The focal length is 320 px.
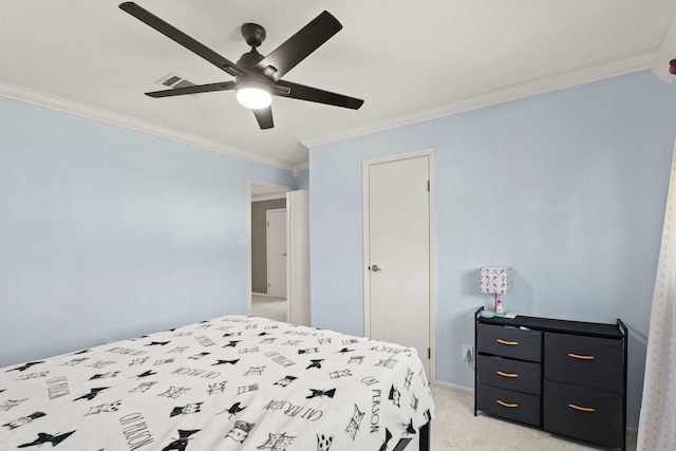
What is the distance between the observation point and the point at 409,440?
5.31ft

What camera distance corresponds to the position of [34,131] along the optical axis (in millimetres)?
2607

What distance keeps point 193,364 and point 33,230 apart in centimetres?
202

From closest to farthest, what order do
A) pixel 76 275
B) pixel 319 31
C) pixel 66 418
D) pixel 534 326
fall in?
pixel 66 418 < pixel 319 31 < pixel 534 326 < pixel 76 275

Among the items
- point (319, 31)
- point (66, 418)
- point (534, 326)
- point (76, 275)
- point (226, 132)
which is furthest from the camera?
point (226, 132)

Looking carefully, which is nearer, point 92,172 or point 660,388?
point 660,388

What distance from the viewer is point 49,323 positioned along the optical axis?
2.62 m

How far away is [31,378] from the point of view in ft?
4.90

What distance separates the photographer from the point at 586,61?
2.22m

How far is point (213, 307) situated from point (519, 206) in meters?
3.40

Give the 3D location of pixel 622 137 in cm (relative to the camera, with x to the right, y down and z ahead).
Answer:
(197, -61, 224)

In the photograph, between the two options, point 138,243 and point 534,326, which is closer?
point 534,326

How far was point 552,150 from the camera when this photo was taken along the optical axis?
8.08ft

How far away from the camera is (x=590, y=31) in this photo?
1890mm

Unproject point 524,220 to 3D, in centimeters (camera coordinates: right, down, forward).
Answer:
(148, -4, 256)

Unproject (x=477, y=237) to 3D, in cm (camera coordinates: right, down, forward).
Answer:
(119, 10, 276)

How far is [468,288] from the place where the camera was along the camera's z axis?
2783 millimetres

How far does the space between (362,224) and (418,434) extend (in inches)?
79.6

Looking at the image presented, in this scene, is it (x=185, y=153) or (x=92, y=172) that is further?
(x=185, y=153)

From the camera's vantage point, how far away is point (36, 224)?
258 centimetres

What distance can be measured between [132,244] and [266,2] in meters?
2.61

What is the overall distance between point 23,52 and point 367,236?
2.92m

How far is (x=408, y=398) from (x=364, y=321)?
72.0 inches
